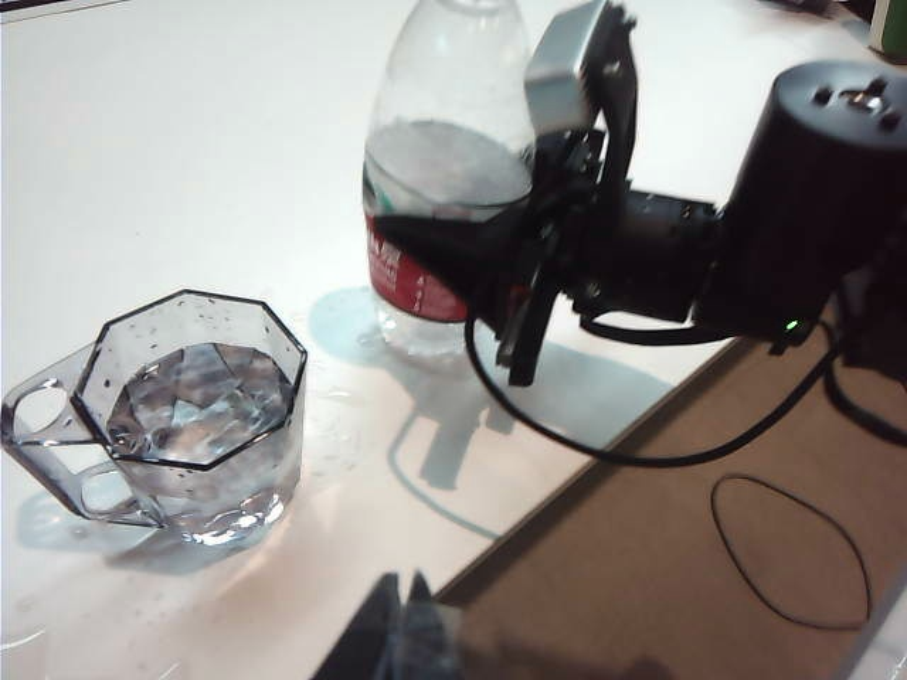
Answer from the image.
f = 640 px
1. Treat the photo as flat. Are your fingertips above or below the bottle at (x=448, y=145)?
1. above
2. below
2. below
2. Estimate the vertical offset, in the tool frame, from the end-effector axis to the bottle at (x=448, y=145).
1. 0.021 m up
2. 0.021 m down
1. 0.021 m up
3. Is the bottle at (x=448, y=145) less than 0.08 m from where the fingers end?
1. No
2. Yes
1. No
